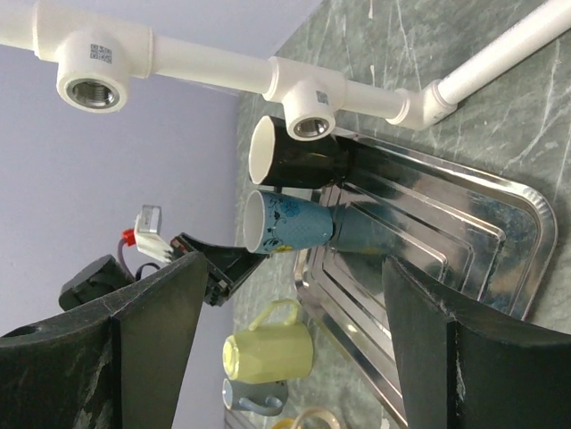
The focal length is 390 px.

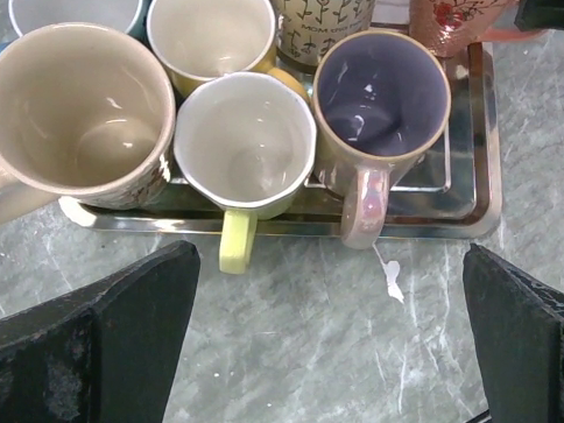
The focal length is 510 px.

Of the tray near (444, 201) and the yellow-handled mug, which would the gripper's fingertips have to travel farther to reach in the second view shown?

tray

